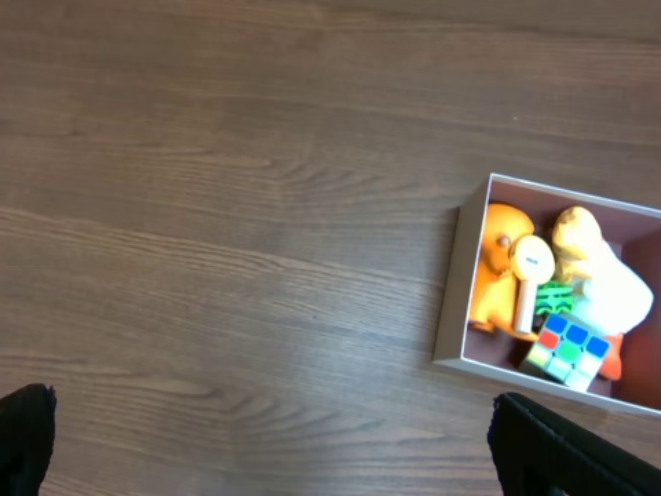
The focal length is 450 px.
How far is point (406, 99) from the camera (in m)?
0.581
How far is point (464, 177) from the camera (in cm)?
54.9
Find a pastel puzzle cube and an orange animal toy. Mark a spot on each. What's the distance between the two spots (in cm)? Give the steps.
Pastel puzzle cube: pixel (569, 350), depth ≈ 42.6 cm
Orange animal toy: pixel (508, 222), depth ≈ 46.7 cm
Offset in the image plane ≈ 13.1 cm
Depth offset = 46.7 - 42.6 = 4.1 cm
Straight-line distance = √(offset in the image plane² + depth offset²) = √(13.1² + 4.1²) = 13.7 cm
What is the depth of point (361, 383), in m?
0.488
